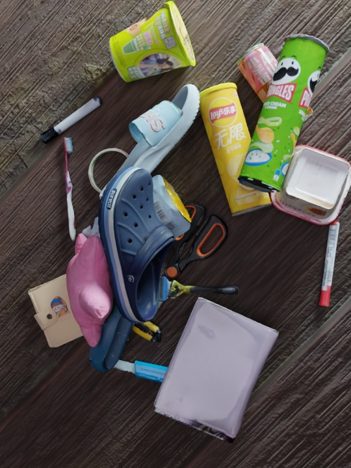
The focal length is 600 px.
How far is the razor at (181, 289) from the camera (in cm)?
102.2
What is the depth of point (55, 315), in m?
1.062
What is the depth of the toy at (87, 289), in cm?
96.4
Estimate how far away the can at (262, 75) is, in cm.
99.1
